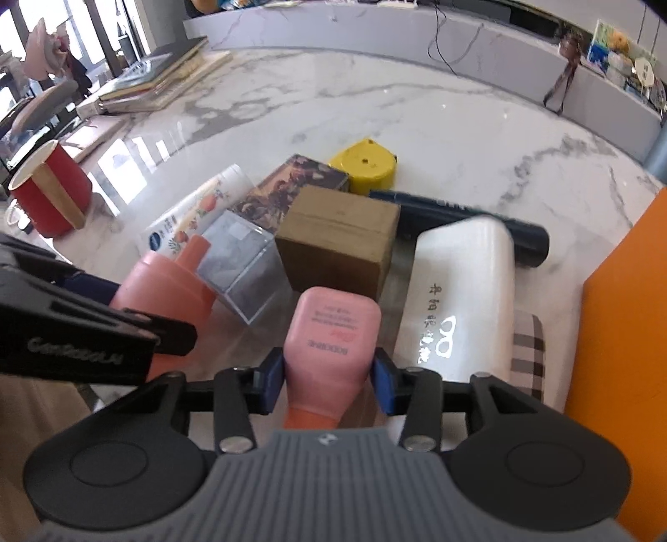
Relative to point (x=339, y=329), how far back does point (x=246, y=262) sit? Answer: 25 mm
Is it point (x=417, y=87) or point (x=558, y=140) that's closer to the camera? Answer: Point (x=558, y=140)
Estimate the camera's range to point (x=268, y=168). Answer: 272 mm
